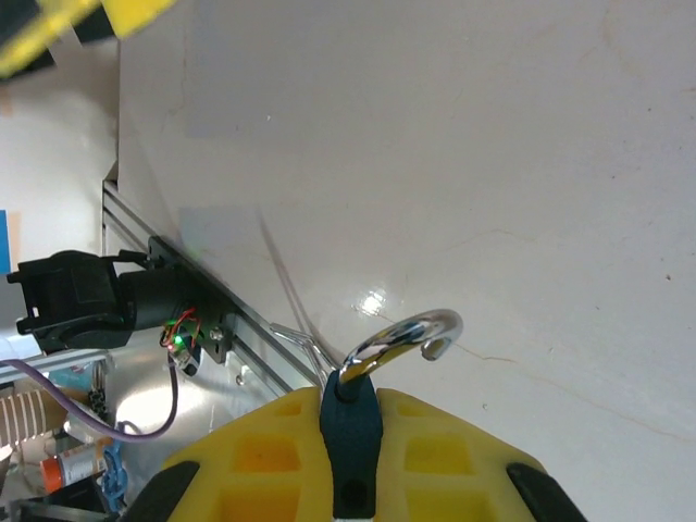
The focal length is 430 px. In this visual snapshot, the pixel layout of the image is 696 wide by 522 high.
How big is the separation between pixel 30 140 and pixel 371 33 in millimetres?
562

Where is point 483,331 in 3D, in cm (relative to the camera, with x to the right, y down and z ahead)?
(7.1, 3.6, 22.0)

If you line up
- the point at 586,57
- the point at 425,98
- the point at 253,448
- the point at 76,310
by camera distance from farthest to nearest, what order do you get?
the point at 76,310
the point at 425,98
the point at 586,57
the point at 253,448

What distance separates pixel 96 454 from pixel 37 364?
0.675 ft

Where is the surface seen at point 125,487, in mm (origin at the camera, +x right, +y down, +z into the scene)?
(-390, 402, 750)

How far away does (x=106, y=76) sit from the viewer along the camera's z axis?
618mm

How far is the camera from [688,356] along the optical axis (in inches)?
6.27

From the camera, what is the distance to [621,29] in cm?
16.4

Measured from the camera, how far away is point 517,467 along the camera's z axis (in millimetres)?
62

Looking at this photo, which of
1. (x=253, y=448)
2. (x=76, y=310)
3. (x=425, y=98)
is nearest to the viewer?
(x=253, y=448)

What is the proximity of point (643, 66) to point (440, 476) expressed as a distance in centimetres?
17.4

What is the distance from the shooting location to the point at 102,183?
2.202 ft

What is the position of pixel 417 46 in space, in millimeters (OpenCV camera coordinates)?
(39, -117, 231)

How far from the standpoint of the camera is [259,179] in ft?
1.168

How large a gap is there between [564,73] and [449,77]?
5.8 cm

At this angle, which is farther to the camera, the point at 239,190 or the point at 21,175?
the point at 21,175

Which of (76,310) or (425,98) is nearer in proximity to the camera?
(425,98)

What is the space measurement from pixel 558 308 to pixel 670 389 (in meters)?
0.050

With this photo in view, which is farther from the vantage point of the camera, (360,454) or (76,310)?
(76,310)

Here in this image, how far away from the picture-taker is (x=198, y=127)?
0.426 m

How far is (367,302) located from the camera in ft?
0.919

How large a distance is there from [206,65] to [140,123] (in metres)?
0.189

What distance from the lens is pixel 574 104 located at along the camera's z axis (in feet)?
0.584
